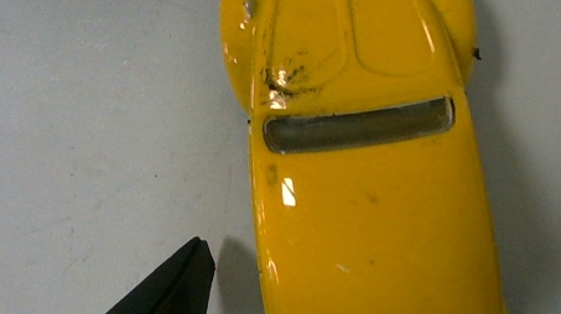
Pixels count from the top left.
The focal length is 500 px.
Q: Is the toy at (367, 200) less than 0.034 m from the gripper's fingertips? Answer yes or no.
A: yes
